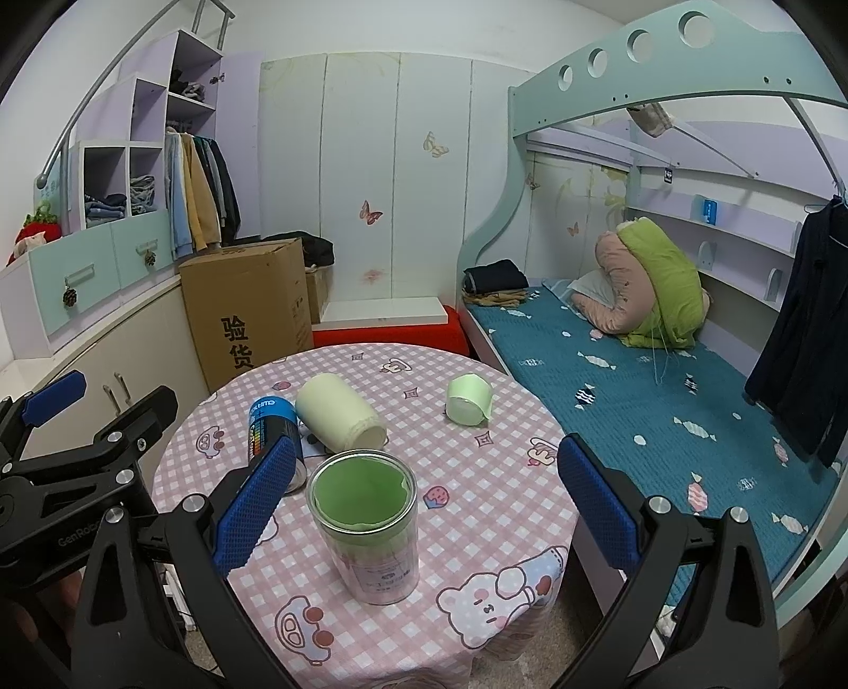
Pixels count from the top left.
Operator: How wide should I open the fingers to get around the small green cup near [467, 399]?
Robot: 6.0 cm wide.
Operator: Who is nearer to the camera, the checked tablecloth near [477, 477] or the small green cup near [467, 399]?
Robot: That's the checked tablecloth.
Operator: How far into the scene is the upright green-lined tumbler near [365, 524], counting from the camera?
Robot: 16.0 cm or so.
